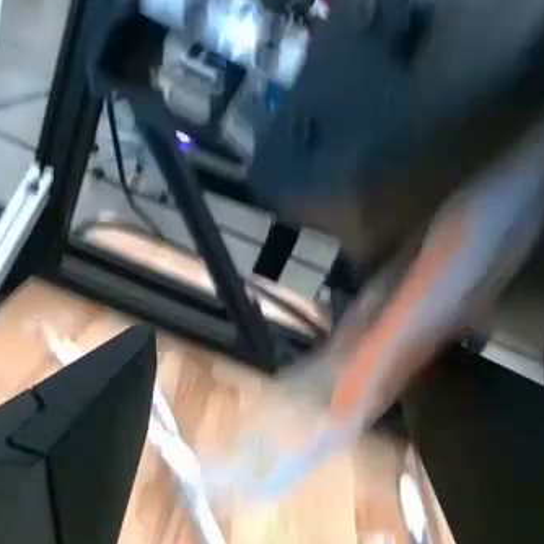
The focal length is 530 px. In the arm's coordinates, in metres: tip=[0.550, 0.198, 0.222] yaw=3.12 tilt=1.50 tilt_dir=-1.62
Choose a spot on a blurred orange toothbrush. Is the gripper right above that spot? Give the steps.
Blurred orange toothbrush: pixel (398, 328)
Spot straight below the gripper: (277, 345)
Offset right in the picture ≈ 0.007 m
Offset up in the picture ≈ -0.026 m (as if seen from straight overhead; perspective puts the point's pixel above the landing spot)
Picture right, in the arm's axes = (cos(yaw), sin(yaw)) = (cos(3.12), sin(3.12)) = (-1.000, 0.022)
Picture up, in the arm's axes = (-sin(yaw), cos(yaw)) = (-0.022, -1.000)
Move = offset right × picture right + offset up × picture up = 0.007 × (-1.000, 0.022) + (-0.026) × (-0.022, -1.000) = (-0.006, 0.026) m
New position = tip + move = (0.550, 0.198) + (-0.006, 0.026) = (0.544, 0.224) m
Distance to move = √((-0.006)² + 0.026²) = 0.027 m
Lined up (within 0.02 m)? 0.027 ≥ 0.02, so no
